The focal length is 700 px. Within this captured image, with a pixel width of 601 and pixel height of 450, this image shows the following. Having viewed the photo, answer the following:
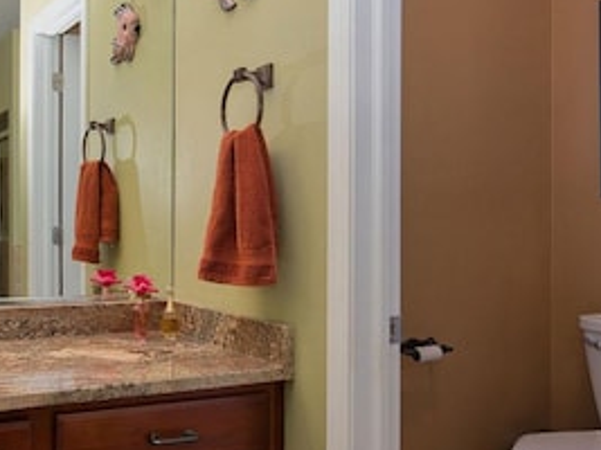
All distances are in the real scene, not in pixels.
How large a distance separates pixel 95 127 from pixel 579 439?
1.85 meters

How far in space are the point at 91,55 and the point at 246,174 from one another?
0.89 meters

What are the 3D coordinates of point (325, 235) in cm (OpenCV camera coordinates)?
(4, 2, 157)

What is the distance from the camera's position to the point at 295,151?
1.64 m

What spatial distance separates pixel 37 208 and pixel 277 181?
85 centimetres

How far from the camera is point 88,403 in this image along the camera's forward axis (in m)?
1.40

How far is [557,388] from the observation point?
9.85ft

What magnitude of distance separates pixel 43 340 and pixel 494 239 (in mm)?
1720

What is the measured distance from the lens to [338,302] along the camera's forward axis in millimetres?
1521

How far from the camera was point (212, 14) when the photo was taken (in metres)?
1.91

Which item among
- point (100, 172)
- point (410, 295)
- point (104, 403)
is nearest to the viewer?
point (104, 403)

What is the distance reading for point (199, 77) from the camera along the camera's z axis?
1959mm

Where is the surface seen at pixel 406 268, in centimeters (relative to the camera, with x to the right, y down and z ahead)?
(35, 15, 262)

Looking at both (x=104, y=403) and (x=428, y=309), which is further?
(x=428, y=309)

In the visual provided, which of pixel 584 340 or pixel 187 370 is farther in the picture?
pixel 584 340

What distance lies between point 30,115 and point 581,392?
2.27 m

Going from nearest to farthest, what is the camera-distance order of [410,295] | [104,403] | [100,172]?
[104,403] → [100,172] → [410,295]

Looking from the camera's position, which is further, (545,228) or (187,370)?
(545,228)

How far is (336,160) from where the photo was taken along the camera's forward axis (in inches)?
59.7

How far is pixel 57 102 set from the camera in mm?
2131

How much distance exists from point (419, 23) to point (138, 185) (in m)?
1.18

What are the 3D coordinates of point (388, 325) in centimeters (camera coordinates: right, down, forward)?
(17, 21, 153)

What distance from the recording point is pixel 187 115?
6.59 feet
